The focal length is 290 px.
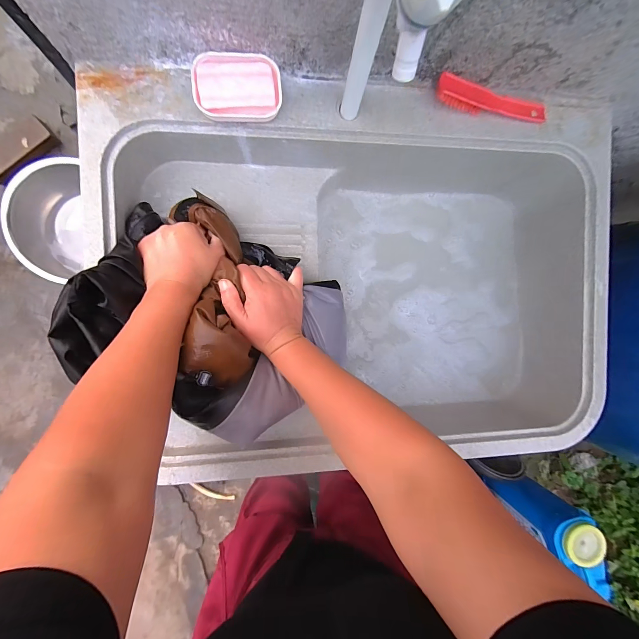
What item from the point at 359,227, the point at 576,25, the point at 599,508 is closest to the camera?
the point at 576,25

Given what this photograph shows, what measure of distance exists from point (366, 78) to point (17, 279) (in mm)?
1573

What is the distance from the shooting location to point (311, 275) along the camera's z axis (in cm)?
50.1

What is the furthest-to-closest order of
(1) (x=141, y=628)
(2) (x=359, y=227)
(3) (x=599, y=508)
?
(3) (x=599, y=508) → (1) (x=141, y=628) → (2) (x=359, y=227)

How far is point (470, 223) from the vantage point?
61.2 centimetres

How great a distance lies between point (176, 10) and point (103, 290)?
0.319 m

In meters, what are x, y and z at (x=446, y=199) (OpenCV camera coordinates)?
(0.264, -0.250, 0.611)

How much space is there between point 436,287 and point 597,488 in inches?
60.01

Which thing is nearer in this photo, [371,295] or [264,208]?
[264,208]

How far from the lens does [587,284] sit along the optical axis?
1.590 ft

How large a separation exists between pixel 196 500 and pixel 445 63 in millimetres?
1598

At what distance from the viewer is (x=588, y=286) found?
0.484 m

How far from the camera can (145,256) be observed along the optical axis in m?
0.379

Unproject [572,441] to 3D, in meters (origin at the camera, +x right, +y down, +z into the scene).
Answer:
(0.416, 0.199, 0.483)

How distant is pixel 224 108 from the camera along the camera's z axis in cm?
38.1

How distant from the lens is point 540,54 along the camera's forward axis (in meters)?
0.386

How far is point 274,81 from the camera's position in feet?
1.258

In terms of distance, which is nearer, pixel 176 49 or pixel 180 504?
pixel 176 49

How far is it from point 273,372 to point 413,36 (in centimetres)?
36.2

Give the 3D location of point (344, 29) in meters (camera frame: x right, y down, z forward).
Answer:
(0.030, -0.344, 0.349)

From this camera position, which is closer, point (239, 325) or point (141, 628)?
point (239, 325)

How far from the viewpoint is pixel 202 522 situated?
127.0 cm

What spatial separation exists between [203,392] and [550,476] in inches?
67.04
